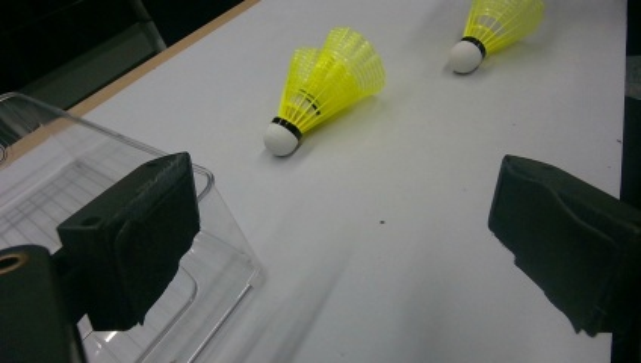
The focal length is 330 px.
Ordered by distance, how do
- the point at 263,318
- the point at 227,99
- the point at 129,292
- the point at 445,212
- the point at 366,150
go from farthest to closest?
1. the point at 227,99
2. the point at 366,150
3. the point at 445,212
4. the point at 263,318
5. the point at 129,292

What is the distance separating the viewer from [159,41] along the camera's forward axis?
162.5 cm

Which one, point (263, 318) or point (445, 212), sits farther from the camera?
point (445, 212)

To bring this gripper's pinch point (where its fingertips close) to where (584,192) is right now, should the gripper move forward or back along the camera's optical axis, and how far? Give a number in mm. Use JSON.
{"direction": "back", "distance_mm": 44}

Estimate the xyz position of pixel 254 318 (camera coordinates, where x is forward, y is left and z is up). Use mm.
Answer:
(170, 33, -72)

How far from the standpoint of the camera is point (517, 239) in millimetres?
82

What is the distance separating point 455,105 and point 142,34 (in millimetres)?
1763

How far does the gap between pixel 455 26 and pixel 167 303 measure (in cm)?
38.8

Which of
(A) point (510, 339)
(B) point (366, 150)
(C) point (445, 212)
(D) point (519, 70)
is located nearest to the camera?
(A) point (510, 339)

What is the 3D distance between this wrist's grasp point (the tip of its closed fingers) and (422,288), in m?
0.081

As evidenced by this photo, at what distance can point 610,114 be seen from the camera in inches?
8.81

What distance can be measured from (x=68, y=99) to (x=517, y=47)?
1.720 m

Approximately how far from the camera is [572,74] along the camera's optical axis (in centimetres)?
26.4

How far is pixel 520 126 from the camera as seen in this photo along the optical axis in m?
0.232

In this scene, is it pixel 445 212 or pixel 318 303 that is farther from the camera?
pixel 445 212

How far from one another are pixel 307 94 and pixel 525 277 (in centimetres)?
18.3

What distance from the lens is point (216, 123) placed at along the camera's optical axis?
316 millimetres

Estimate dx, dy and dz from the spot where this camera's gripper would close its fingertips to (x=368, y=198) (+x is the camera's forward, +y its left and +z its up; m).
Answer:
(0.100, -0.021, -0.005)

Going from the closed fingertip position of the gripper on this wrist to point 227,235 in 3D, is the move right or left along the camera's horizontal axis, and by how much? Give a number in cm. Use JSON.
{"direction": "left", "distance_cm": 5.4}

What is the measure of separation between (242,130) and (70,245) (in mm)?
244

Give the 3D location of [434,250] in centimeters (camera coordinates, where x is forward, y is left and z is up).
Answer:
(17.7, -6.3, -3.8)

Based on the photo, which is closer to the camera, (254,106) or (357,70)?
(357,70)

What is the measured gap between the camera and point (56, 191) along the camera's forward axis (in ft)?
0.939

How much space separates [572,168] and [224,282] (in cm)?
21.9

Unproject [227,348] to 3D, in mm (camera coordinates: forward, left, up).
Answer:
(161, 45, -83)

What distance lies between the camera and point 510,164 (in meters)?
0.083

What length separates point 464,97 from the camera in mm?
270
